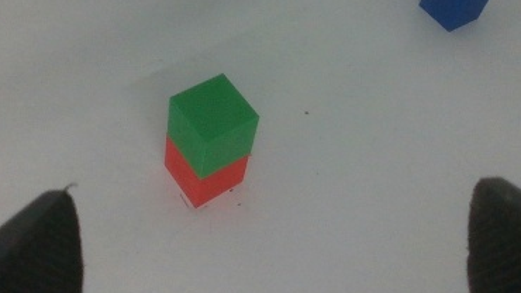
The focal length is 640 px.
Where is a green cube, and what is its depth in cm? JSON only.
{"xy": [214, 119], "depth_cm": 47.3}
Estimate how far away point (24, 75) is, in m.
0.604
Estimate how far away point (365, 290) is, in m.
0.503
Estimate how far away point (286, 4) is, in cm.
69.9
